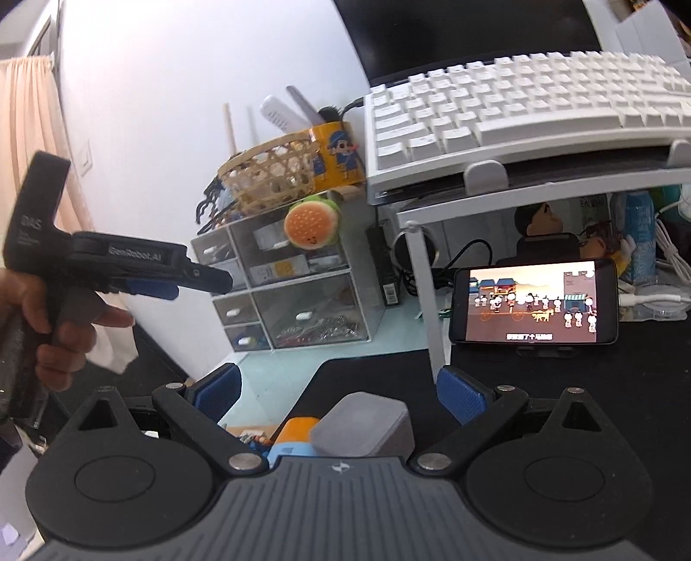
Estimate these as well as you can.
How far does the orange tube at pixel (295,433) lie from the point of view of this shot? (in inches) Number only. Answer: 9
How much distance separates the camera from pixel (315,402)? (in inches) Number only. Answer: 12
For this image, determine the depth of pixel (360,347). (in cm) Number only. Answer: 39
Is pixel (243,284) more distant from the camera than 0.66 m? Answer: no
